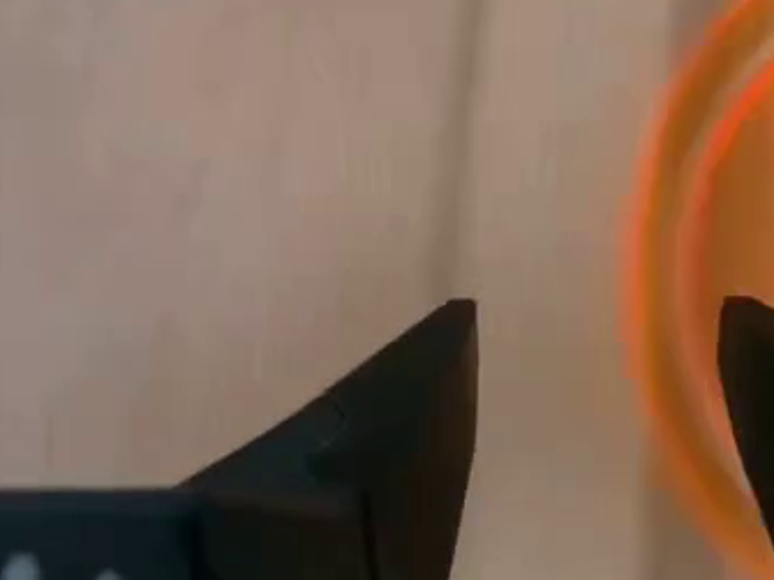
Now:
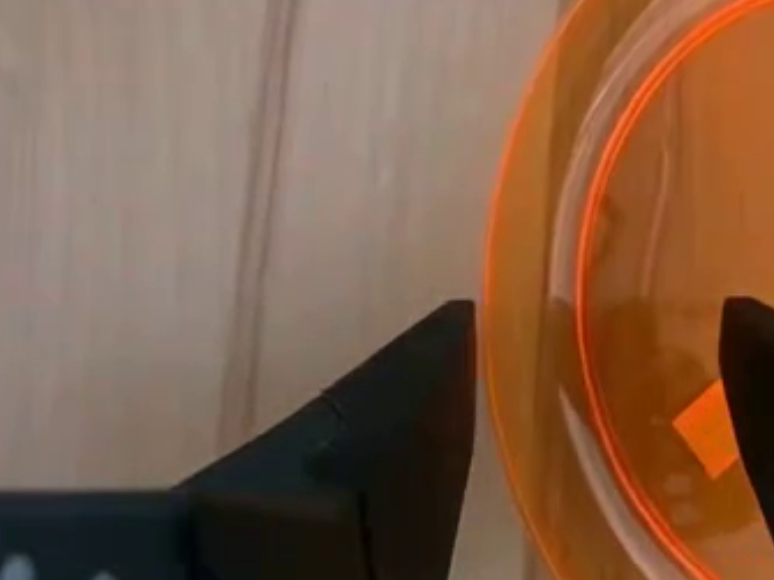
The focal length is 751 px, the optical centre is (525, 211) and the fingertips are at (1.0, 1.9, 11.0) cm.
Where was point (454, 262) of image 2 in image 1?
[594, 252]
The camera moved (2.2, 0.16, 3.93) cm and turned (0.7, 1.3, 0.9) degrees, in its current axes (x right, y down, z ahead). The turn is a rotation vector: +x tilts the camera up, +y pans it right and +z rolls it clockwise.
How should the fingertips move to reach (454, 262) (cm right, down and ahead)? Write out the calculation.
Match in image 1: (594, 252)
Lens distortion: small
With the camera's turn undone = (594, 252) rotated by (-0.7, -1.3, -0.9) degrees = (578, 260)
Shift in x = 578 − 454 = 124 px
Pixels from centre = 578 − 525 = 53 px
Depth = (focal length × move right − pixels from centre × move ahead) / shift = (751 × 2.2 − 53 × 3.93) / 124 = (1652.2 − 208.29) / 124 = 1443.91 / 124 = 11.6 cm
Right of the camera = (x − centre x) × depth / focal length = (454 − 525) × 11.6 / 751 = -1.1 cm
Down from the camera = (y − centre y) × depth / focal length = (262 − 211) × 11.6 / 751 = 0.8 cm
Offset = (right, down, depth) − fingertips = (-1.1, 0.8, 11.6) − (1.0, 1.9, 11.0) = (-2.1, -1.1, 0.6) cm
Between the fingers? maybe
